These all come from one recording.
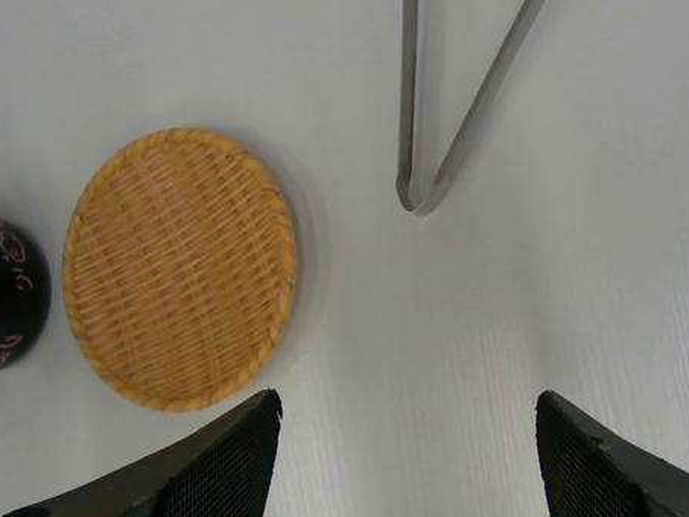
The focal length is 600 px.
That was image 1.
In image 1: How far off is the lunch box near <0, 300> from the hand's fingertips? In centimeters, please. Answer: 37.1 cm
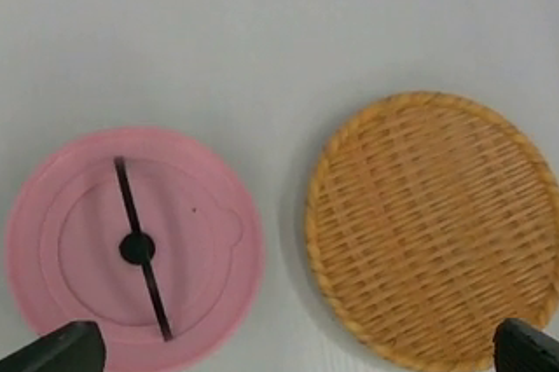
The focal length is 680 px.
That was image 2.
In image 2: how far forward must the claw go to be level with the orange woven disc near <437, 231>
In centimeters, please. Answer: 20.7 cm
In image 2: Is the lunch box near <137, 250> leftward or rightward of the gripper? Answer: left
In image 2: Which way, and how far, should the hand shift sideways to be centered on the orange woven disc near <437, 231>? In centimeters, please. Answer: right 9.1 cm
